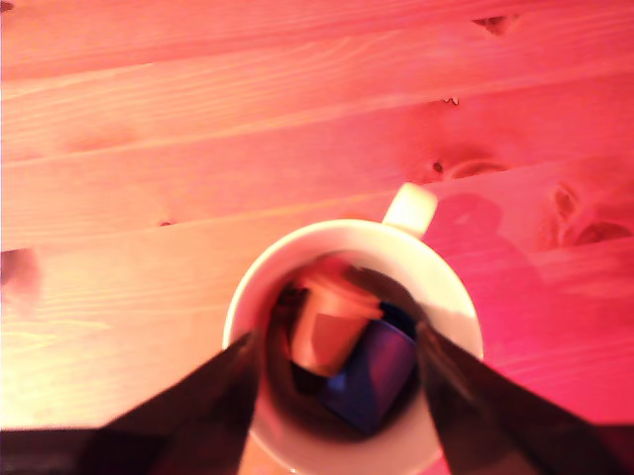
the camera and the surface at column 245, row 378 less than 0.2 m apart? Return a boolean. true
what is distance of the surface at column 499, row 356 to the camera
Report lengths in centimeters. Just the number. 22.0
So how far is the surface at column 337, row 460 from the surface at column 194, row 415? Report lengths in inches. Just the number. 3.1
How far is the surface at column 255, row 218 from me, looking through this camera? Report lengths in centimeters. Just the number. 23.3
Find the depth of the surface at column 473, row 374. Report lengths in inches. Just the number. 3.7
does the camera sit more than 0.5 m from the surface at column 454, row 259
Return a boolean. false
